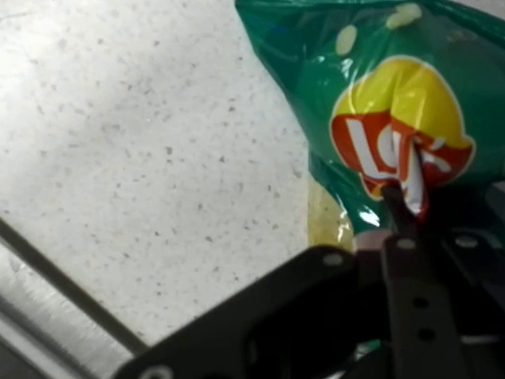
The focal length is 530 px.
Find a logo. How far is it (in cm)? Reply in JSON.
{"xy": [401, 140], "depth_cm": 14.2}
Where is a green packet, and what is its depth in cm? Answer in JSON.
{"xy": [442, 98], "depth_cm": 13.8}
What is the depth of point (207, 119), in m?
0.21
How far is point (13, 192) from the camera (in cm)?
21.9
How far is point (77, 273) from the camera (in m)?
0.23
